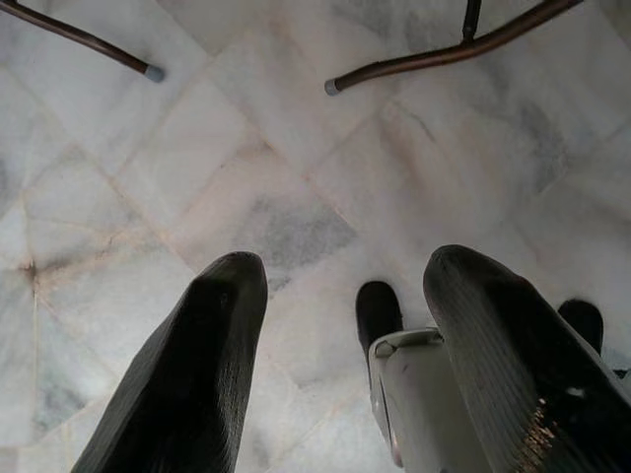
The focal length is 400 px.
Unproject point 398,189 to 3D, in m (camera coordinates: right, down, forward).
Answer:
(0.133, -0.078, 0.679)

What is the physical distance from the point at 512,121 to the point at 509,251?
219 millimetres

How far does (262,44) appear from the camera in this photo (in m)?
0.719

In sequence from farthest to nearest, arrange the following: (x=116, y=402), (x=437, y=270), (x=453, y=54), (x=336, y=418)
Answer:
(x=336, y=418)
(x=453, y=54)
(x=437, y=270)
(x=116, y=402)

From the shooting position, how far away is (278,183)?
2.287ft

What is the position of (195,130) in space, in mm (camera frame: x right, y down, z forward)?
(-221, -189, 719)

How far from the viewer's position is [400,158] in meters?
0.682

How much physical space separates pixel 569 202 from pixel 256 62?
58.3cm

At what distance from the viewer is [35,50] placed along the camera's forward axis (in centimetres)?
77.8

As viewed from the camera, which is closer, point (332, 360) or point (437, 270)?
point (437, 270)

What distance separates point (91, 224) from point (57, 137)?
0.182 m

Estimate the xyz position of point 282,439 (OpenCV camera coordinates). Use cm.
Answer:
(-6.2, 33.9, 66.9)

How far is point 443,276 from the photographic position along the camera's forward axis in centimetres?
9.1

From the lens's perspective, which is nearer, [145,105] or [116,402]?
[116,402]

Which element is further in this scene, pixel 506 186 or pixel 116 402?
pixel 506 186

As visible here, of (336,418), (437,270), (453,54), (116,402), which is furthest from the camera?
(336,418)

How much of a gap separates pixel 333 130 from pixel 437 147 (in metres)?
0.178

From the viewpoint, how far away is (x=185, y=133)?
720 mm

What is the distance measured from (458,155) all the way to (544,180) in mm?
145

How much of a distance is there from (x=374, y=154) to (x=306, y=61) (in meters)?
0.206

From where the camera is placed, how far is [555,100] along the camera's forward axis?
670mm

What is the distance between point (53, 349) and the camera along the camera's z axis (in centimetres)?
72.0

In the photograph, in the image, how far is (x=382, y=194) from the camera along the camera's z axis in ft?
2.232
